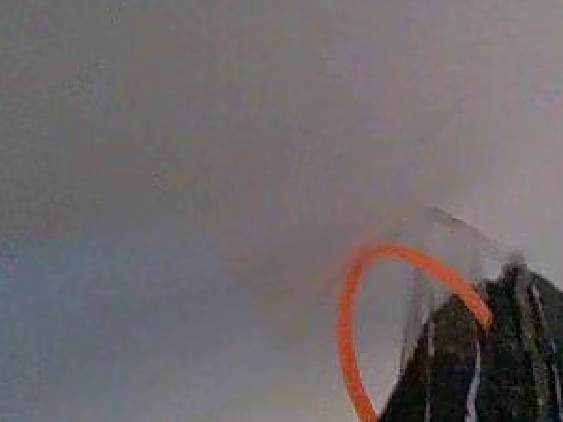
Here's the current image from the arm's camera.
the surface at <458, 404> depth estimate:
0.078m
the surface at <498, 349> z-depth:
0.084m
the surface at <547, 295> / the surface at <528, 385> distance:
0.017m
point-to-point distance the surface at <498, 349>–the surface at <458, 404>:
0.009m
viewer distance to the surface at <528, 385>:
0.078m
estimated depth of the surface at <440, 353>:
0.084m
